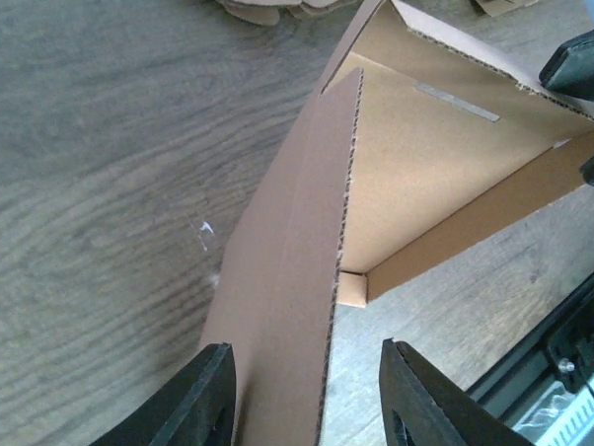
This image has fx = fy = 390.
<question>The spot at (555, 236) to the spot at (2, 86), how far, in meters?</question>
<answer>0.562</answer>
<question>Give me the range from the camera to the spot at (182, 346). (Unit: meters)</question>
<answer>0.300</answer>
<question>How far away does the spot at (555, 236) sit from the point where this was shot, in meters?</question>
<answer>0.452</answer>
